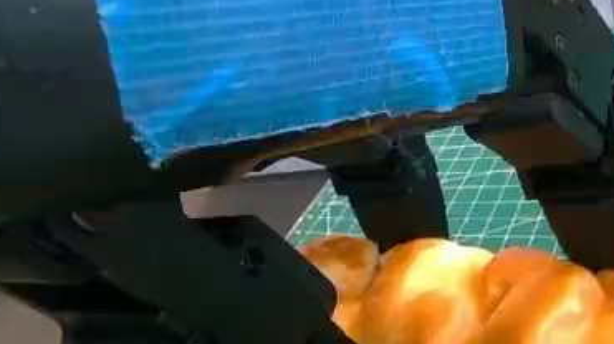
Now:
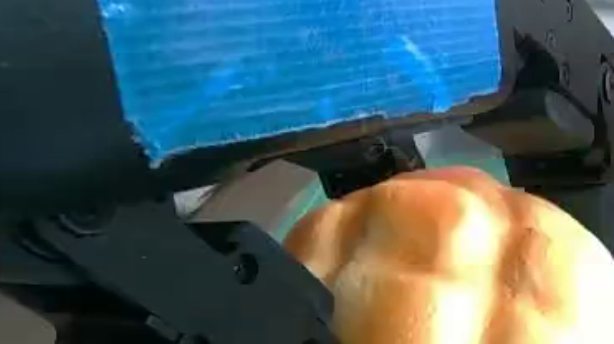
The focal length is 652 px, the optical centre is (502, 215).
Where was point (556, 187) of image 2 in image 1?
moved
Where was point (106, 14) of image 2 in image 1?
on the gripper
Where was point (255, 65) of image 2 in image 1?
on the gripper
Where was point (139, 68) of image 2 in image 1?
on the gripper
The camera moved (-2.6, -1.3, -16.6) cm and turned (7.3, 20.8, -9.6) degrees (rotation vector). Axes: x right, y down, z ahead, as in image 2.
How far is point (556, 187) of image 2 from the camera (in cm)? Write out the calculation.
In image 1: it moved, so can't triangulate
Depth by eye: about 14.3 cm
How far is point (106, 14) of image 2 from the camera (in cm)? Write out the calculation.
In image 1: it moves with the camera, so can't triangulate
Depth by eye: about 5.2 cm
